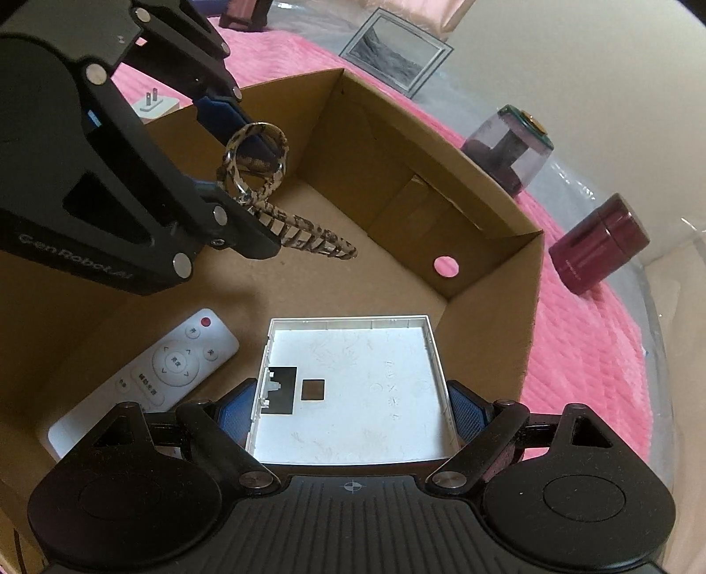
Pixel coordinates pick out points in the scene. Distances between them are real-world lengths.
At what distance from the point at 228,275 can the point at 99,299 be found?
100 mm

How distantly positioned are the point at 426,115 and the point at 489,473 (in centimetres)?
67.5

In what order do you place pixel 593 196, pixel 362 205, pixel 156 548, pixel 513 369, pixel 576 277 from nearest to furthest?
pixel 156 548, pixel 513 369, pixel 362 205, pixel 576 277, pixel 593 196

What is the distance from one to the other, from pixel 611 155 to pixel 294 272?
4.211 feet

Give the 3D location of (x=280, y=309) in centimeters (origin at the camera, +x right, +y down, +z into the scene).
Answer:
(-5.3, 0.3, 24.5)

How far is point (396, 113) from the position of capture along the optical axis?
224mm

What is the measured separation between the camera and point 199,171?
0.180 m

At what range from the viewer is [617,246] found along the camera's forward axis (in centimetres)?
42.1

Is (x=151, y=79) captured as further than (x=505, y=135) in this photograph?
No

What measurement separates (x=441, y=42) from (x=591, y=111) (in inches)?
28.06

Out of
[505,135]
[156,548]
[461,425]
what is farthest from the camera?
[505,135]

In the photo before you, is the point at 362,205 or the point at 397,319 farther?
the point at 362,205

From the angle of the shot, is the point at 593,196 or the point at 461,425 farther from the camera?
the point at 593,196

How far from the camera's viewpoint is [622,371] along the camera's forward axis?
46.1 cm

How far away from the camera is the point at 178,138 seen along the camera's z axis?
0.140 metres

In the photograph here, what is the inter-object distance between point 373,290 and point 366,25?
0.710 m

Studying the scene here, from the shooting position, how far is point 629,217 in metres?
0.392

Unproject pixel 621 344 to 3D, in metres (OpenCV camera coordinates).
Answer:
(0.554, 0.081, 0.509)

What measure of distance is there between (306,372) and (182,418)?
7.3 cm

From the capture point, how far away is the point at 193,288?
22.0cm

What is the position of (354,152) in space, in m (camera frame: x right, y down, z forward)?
(0.002, -0.132, 0.266)

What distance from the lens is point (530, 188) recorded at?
2.249 feet

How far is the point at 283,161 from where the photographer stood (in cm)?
14.9
